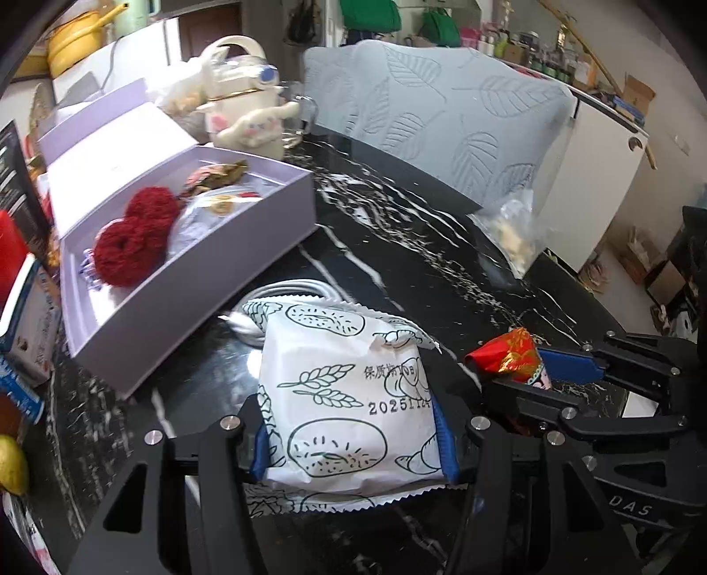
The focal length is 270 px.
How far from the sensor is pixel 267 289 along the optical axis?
0.620 feet

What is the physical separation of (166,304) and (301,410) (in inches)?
5.10

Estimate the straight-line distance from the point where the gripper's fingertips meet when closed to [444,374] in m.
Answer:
0.066

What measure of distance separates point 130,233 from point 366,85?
20.26 inches

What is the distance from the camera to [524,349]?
11.2cm

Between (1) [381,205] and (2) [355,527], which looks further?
(1) [381,205]

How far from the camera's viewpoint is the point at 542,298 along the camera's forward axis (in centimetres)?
19.8

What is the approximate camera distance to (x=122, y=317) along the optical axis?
11.7cm

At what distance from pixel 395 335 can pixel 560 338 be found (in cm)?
17.3

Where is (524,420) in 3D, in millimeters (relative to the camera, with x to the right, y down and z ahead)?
(76, 54, 93)

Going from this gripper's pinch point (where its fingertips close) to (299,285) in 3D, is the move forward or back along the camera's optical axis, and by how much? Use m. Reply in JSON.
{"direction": "forward", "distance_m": 0.061}

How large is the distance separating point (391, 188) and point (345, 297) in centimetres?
17.0

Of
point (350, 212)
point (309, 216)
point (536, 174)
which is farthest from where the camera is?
point (536, 174)

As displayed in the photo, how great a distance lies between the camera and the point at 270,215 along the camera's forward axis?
188mm

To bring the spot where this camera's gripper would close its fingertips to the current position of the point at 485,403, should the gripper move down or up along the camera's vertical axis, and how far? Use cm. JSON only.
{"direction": "down", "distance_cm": 1.8}

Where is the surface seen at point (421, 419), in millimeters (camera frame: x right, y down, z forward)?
(22, 39, 80)

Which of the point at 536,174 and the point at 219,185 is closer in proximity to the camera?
the point at 219,185

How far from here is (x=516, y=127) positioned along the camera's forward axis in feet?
0.977

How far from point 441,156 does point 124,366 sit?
0.502 m

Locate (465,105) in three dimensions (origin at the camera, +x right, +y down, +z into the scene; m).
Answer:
(0.192, -0.328, 0.345)

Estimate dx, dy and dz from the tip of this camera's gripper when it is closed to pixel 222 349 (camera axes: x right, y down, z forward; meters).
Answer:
(-0.087, -0.001, 0.036)

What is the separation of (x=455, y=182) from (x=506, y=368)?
0.384m

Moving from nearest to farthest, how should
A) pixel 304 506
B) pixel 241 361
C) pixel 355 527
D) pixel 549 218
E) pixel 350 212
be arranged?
pixel 304 506
pixel 355 527
pixel 241 361
pixel 350 212
pixel 549 218

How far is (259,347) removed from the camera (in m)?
0.168

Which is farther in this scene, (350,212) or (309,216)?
(350,212)

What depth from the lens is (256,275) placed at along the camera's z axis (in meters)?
0.206

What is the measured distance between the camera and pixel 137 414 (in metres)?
0.130
